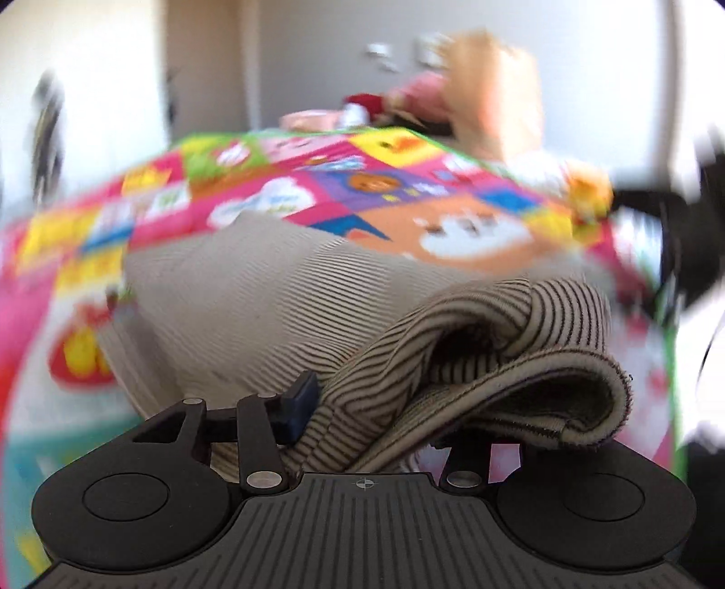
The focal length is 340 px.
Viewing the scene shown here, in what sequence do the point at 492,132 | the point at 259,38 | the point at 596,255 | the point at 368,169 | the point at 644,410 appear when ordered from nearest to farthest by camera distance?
the point at 644,410, the point at 596,255, the point at 368,169, the point at 492,132, the point at 259,38

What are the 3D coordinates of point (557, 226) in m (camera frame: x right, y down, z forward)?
(0.255, -0.097, 0.389)

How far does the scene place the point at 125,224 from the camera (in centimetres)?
40.7

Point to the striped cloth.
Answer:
(499,345)

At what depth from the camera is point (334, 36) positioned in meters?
1.614

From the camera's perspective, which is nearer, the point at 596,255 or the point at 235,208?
the point at 596,255

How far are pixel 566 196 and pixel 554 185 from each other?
0.323 ft

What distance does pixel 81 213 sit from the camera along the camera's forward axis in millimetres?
491

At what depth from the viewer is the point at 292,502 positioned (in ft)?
0.182

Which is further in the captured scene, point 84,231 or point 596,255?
point 84,231

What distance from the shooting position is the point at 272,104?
2.327 meters

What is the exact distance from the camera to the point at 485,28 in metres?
1.048

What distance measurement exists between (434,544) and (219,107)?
9.888ft

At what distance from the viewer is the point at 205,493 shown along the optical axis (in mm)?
52

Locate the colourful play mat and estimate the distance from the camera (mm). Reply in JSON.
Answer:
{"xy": [386, 190], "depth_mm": 479}

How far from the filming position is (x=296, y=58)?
1.914 meters

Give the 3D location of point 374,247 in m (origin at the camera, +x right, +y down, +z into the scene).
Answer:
(0.011, -0.051, 0.334)

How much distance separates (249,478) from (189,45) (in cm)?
293.9
